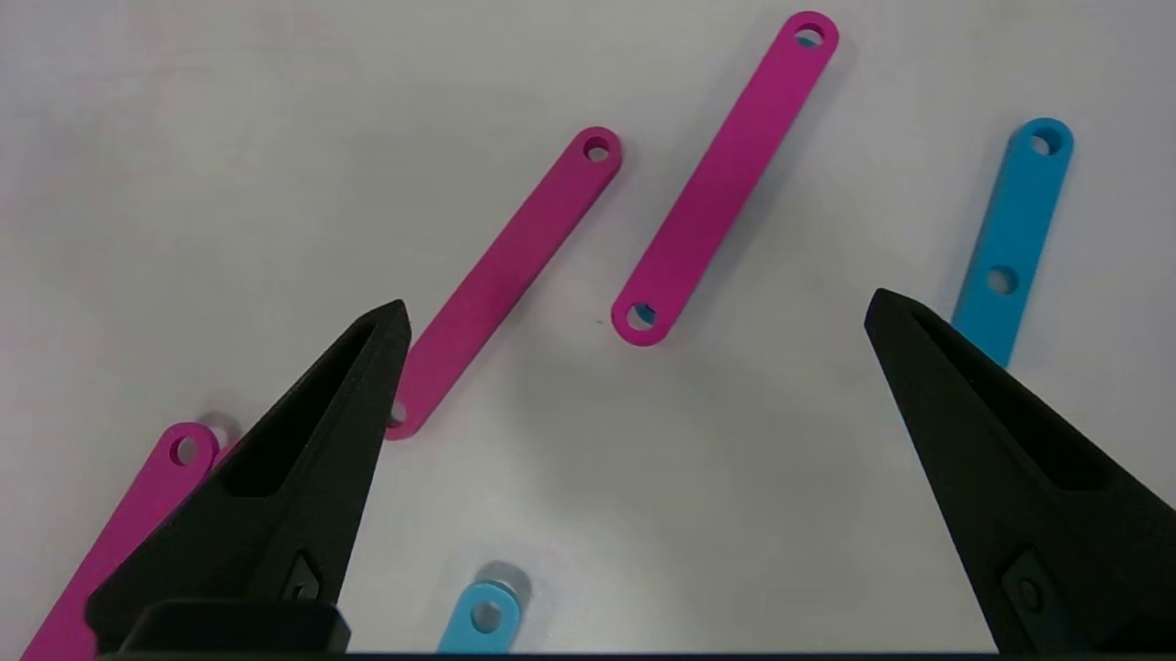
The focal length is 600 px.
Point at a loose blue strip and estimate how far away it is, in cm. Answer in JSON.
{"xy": [1011, 242], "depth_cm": 19.2}
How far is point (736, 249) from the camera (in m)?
0.204
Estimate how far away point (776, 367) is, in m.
0.197
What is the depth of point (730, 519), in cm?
19.0
